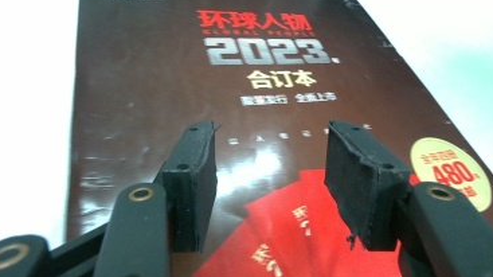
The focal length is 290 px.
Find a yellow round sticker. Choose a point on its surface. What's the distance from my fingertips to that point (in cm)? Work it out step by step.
Where the fingertips would meet: pixel (272, 141), depth ~ 11.4 cm
Yellow round sticker: pixel (445, 166), depth ~ 15.7 cm
Ahead = object depth - fingertip depth = 15.7 - 11.4 = 4.3 cm
Right of the fingertips ~ 9.7 cm
Down from the fingertips ~ 1.6 cm
Distance = sqrt(ahead**2 + right**2 + down**2) = sqrt(4.3**2 + 9.7**2 + 1.6**2) = 10.7 cm
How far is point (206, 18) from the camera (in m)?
0.186
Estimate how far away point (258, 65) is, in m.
0.171
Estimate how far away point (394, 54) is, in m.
0.213
